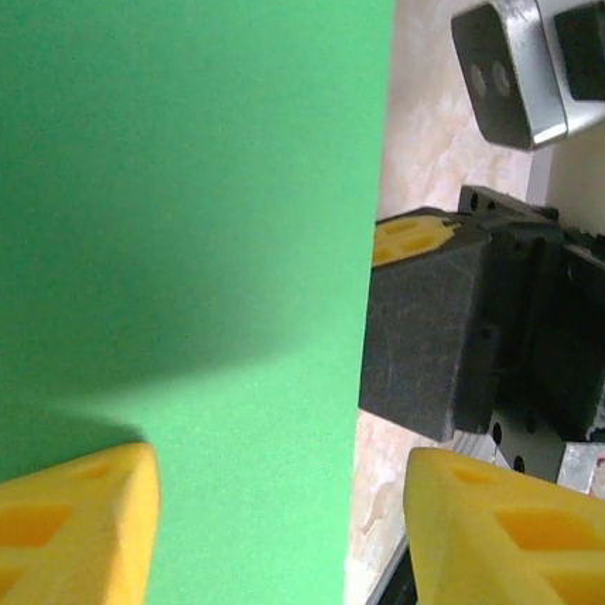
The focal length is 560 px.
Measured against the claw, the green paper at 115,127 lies left.
